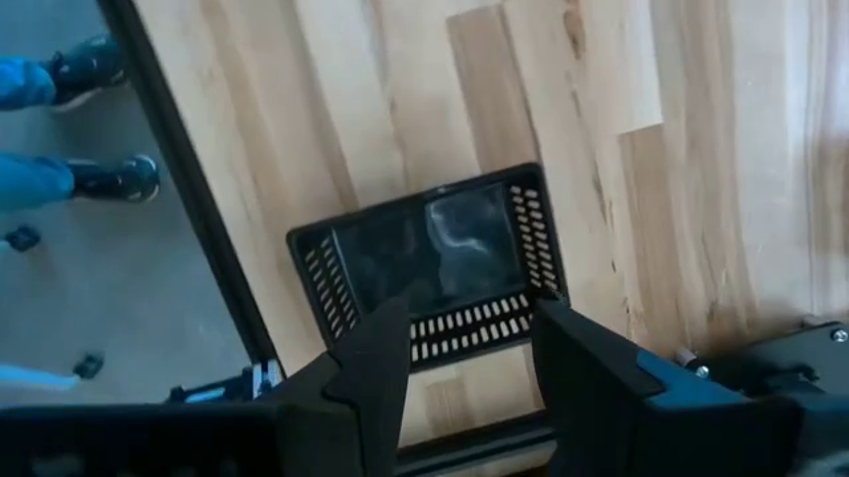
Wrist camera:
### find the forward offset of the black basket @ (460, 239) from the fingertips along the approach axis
20.1 cm along the approach axis.

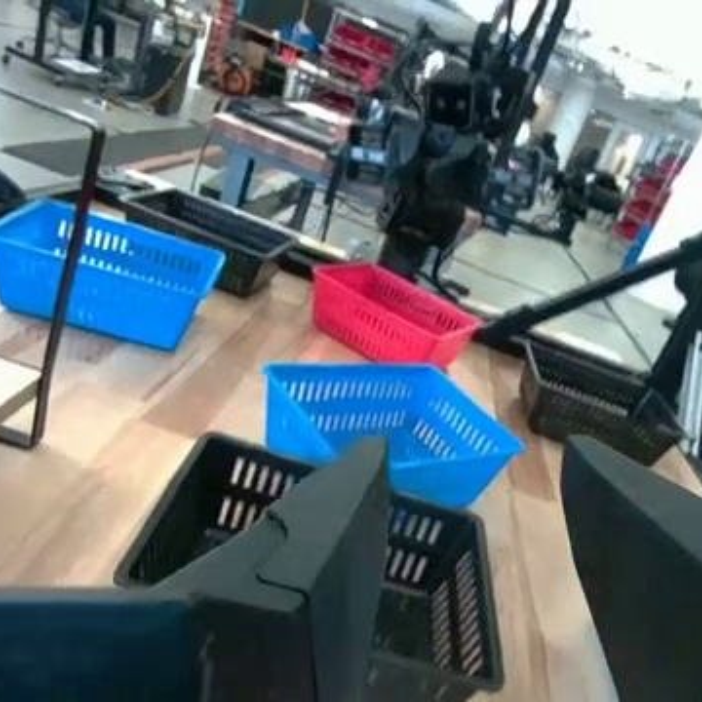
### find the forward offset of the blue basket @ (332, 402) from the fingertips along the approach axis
32.2 cm along the approach axis.

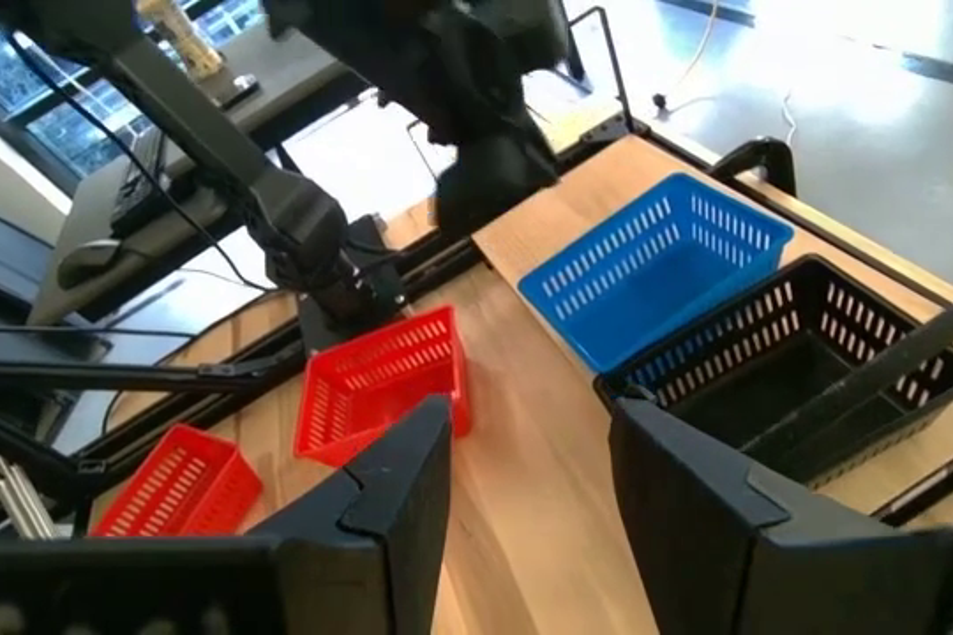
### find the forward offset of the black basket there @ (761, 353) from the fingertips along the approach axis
23.5 cm along the approach axis.

